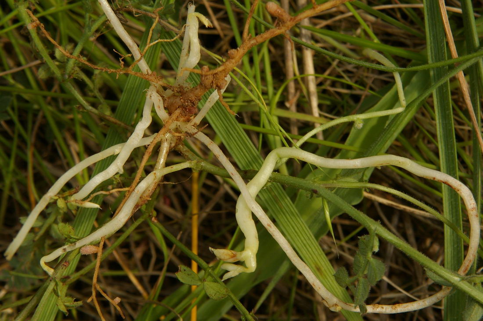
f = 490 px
[request] For this image, determine the depth of the curved white root loop located at (360, 164). I need it in centimetres. Return JSON.
[reply] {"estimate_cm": 14.0}
